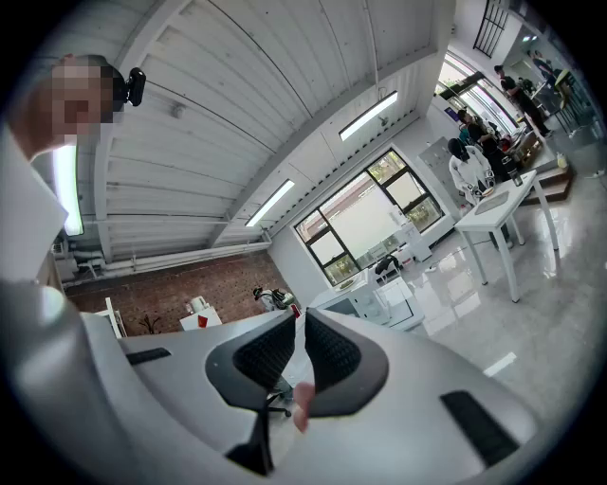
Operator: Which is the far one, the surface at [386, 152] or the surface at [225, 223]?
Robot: Of the pair the surface at [386, 152] and the surface at [225, 223], the one farther out is the surface at [386, 152].
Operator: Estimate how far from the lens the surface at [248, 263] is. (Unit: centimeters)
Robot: The estimated depth of the surface at [248, 263] from the camera is 380cm.
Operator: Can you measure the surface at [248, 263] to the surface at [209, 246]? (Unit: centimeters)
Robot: The distance from the surface at [248, 263] to the surface at [209, 246] is 121cm.
